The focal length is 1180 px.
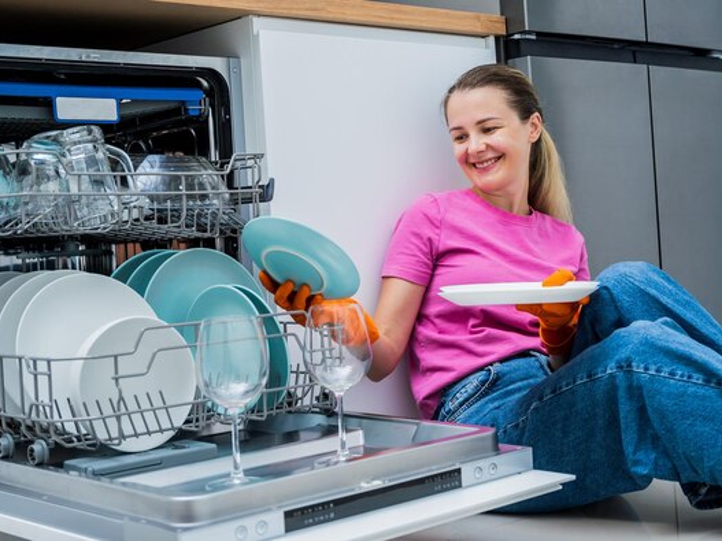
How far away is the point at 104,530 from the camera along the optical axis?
1.24 meters

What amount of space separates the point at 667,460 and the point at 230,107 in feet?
2.83

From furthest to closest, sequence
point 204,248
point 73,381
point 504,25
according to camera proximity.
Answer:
point 504,25 > point 204,248 > point 73,381

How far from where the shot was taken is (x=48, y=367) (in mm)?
1378

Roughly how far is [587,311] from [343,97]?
54 cm

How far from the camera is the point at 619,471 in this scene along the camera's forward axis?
1.79 meters

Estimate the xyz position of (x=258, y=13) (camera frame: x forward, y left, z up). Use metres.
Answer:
(1.88, 0.16, 0.41)

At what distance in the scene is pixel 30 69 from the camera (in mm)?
1684

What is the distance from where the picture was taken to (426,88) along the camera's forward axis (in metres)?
2.14

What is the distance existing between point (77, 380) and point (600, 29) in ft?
4.42

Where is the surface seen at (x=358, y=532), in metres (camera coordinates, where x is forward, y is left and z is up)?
(1.26, 0.00, -0.28)

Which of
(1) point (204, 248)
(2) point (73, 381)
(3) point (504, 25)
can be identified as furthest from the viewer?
(3) point (504, 25)

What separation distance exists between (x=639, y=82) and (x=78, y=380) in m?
1.41

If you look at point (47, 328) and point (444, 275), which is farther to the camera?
point (444, 275)

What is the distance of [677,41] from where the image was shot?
8.25ft

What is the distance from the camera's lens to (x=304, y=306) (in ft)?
5.61

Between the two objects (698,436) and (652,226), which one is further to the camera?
(652,226)

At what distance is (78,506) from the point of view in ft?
4.29

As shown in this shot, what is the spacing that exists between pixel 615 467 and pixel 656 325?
225mm

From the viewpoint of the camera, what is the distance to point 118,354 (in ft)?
4.68

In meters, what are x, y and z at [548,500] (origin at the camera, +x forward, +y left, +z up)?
(1.90, -0.30, -0.37)

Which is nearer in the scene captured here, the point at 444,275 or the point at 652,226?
the point at 444,275

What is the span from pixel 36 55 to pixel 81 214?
278 mm
